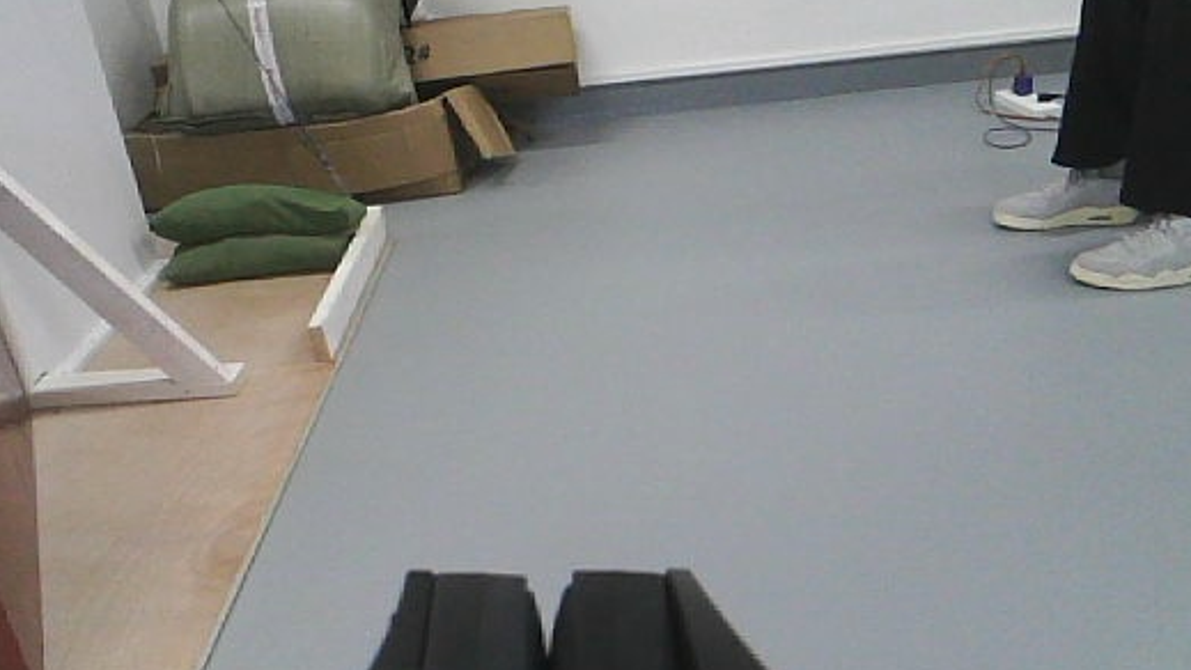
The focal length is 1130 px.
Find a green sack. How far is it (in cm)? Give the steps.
Position in the image: (239, 207)
Opposite edges: (150, 219), (358, 203)
Size in pixels = √((358 - 150)² + (219 - 203)²) = 209 px
Actual size ≈ 47.3 cm
Distance = focal length × actual size / size in pixels = 1130 × 47.3 / 209 = 255.7 cm
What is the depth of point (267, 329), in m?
2.374
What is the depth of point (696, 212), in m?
2.724
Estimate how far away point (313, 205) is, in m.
2.550
